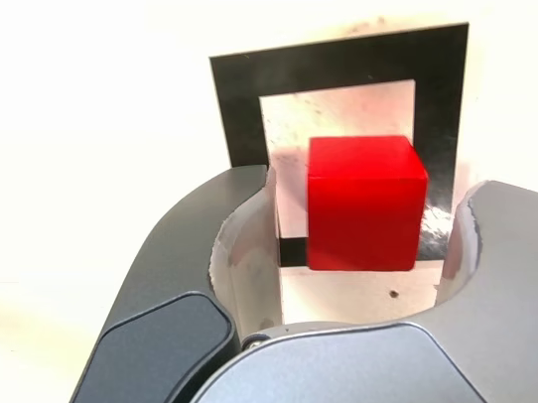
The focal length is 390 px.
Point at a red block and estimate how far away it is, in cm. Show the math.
Location: (366, 181)
Opposite edges: (308, 203), (424, 203)
Span in the image = 424 - 308 = 116 px
True span: about 3.7 cm
Distance from the camera = focal length * true span / span in the image = 390 * 3.7 / 116 = 12.4 cm
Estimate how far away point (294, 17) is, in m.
0.14
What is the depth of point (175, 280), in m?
0.08
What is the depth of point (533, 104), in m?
0.14
